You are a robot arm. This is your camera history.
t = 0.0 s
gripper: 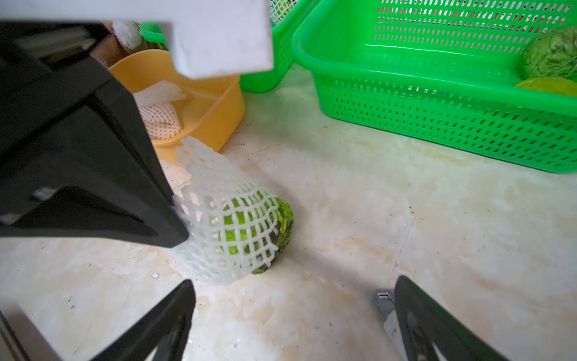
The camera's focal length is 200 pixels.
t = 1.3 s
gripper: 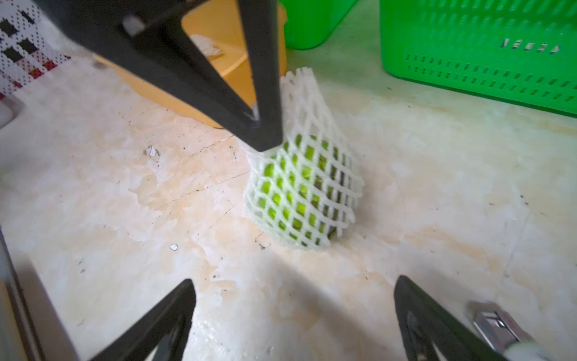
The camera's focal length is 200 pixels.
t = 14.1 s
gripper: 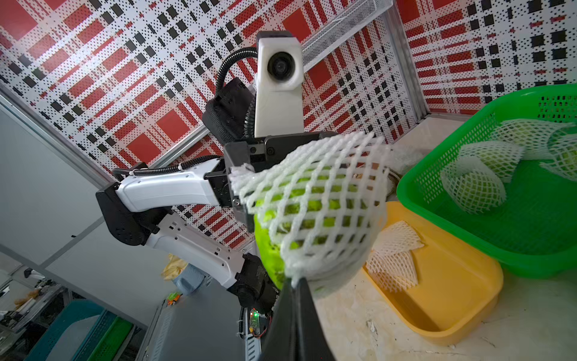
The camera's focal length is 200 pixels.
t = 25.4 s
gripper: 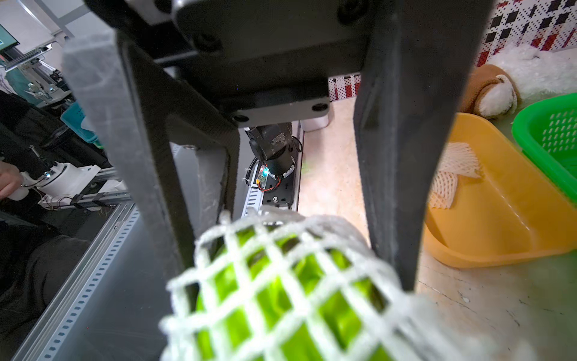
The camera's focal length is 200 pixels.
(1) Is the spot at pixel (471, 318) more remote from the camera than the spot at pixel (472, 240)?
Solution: No.
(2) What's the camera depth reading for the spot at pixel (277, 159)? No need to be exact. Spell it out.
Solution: Forty-four centimetres.
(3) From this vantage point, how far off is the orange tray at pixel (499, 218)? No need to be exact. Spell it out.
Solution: Thirty centimetres.
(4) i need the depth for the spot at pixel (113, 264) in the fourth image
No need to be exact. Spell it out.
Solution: Fifty centimetres.
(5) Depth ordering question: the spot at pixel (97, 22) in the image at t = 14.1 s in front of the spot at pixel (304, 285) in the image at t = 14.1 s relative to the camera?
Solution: No.
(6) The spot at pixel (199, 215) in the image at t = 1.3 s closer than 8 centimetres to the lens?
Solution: No.
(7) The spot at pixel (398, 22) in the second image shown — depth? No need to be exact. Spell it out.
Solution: Nineteen centimetres.
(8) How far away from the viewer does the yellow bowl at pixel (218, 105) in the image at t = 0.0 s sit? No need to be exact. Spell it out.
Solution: Twenty-five centimetres.
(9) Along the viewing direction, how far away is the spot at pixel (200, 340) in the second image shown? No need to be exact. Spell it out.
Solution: Fourteen centimetres.
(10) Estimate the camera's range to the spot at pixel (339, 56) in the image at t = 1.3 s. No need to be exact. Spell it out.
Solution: Twenty-eight centimetres.
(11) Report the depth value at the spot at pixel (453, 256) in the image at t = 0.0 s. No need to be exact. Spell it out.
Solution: Nineteen centimetres.
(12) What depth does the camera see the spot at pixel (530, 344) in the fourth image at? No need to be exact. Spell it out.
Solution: Twenty-three centimetres.
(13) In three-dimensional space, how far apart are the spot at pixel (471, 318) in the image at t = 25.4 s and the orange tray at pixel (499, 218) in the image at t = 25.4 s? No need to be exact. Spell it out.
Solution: Fifteen centimetres.
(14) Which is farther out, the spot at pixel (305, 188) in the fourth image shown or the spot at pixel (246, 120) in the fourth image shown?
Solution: The spot at pixel (305, 188) in the fourth image shown.
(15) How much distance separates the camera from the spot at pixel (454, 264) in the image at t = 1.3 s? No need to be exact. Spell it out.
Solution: Fourteen centimetres.
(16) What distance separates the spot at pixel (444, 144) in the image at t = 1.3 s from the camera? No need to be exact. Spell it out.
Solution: Nineteen centimetres.
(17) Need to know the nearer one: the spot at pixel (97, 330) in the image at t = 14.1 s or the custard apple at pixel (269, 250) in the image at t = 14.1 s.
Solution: The custard apple at pixel (269, 250) in the image at t = 14.1 s.
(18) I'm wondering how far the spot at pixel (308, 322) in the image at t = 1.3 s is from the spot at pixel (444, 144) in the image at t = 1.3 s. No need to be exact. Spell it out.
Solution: Nineteen centimetres.
